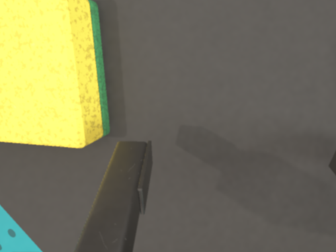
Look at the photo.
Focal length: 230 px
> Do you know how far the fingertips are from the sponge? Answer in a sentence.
The sponge is located 9.5cm from the end effector's fingertips.
